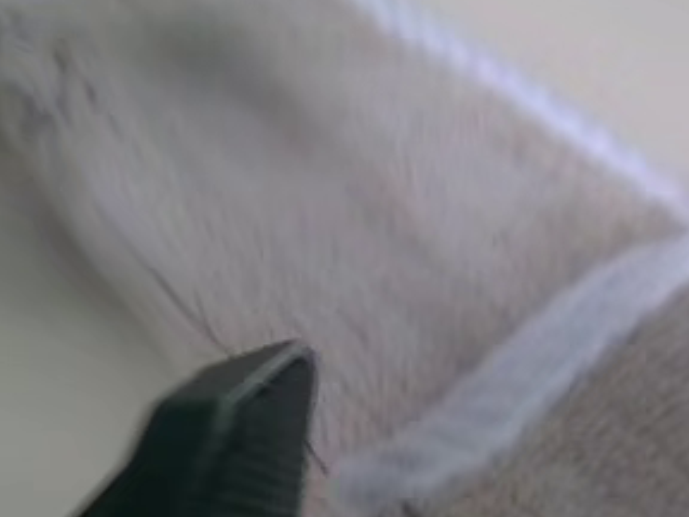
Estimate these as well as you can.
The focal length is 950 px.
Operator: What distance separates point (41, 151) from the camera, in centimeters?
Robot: 22.5 cm
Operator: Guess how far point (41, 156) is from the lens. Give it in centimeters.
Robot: 22.4 cm
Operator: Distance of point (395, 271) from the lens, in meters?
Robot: 0.192 m
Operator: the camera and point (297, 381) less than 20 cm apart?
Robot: yes
